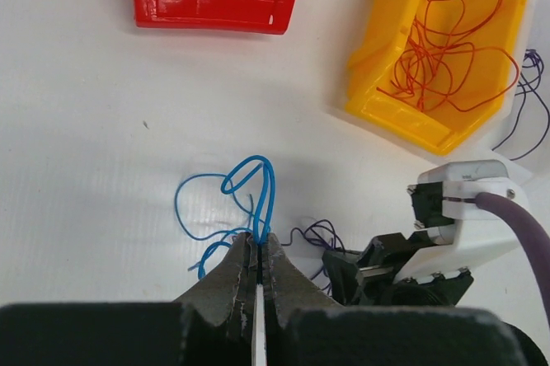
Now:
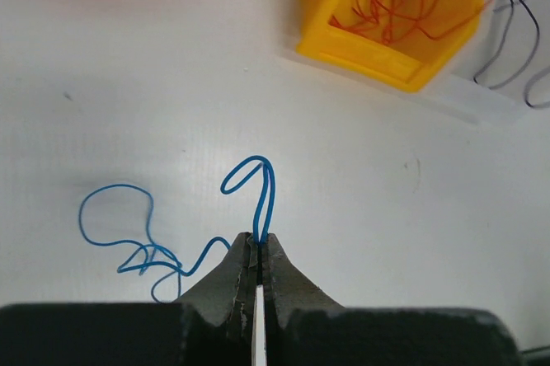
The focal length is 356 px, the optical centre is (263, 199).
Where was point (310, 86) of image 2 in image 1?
[351, 141]
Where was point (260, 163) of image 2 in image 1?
moved
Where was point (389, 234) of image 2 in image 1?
hidden
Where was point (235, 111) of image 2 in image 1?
[285, 155]
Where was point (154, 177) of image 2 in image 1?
[208, 205]
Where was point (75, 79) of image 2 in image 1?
[155, 112]
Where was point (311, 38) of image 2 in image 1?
[359, 99]
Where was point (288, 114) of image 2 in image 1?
[330, 163]
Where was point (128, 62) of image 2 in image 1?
[201, 103]
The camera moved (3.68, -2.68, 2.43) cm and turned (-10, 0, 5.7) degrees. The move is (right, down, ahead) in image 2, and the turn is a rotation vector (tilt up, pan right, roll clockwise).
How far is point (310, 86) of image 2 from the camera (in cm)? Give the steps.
In image 1: (351, 141)
Lens distortion: small
Corrected for the turn = (351, 141) rotated by (10, 0, -5.7) degrees = (346, 66)
Disparity in x = 346 - 310 = 36 px
Pixels from centre = 346 - 263 = 83 px
Depth = (focal length · move right - pixels from centre · move ahead) / disparity = (356 · 3.68 - 83 · 2.43) / 36 = (1310.08 - 201.69) / 36 = 1108.39 / 36 = 30.8 cm
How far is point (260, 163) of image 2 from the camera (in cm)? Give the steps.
In image 1: it moved, so can't triangulate
Depth by eye ≈ 31.0 cm
